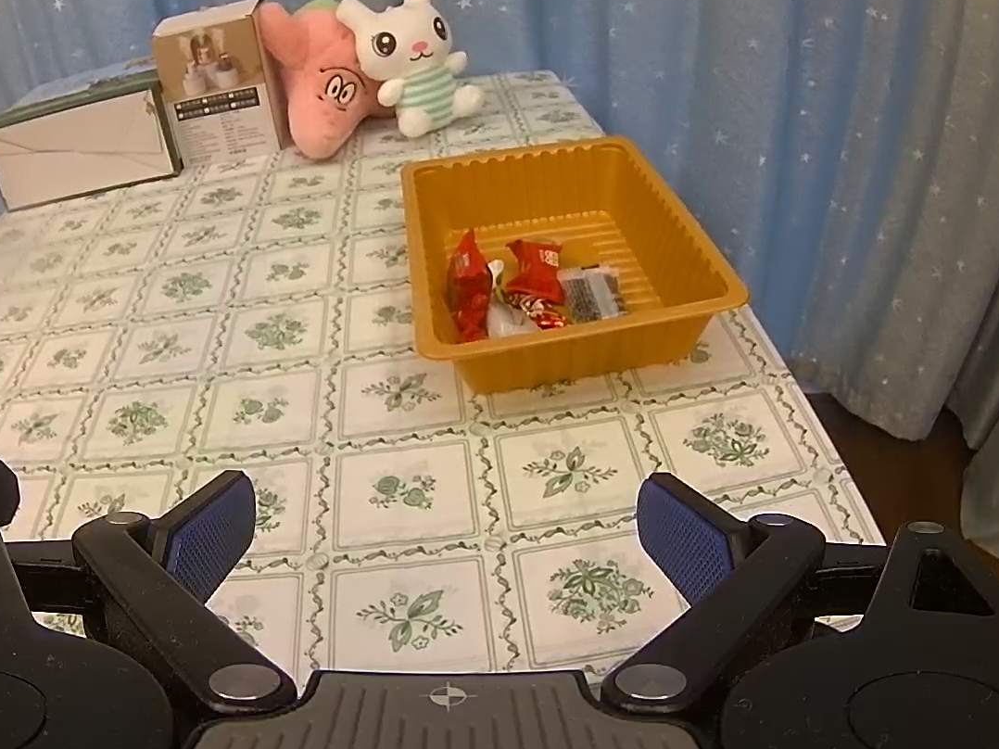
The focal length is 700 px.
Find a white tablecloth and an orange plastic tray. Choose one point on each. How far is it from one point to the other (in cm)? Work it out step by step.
White tablecloth: pixel (263, 323), depth ~ 55.7 cm
Orange plastic tray: pixel (671, 231), depth ~ 50.5 cm
Gap in the image plane ~ 32.8 cm
Depth gap = 55.7 - 50.5 = 5.2 cm
Distance = sqrt(gap in the image plane**2 + depth gap**2) = sqrt(32.8**2 + 5.2**2) = 33.2 cm
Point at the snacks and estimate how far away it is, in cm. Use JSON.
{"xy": [523, 286], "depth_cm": 53.0}
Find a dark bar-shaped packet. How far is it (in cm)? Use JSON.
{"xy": [596, 295], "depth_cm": 49.9}
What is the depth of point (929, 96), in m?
0.896
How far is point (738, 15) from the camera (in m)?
0.886
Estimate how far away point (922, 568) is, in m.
0.069
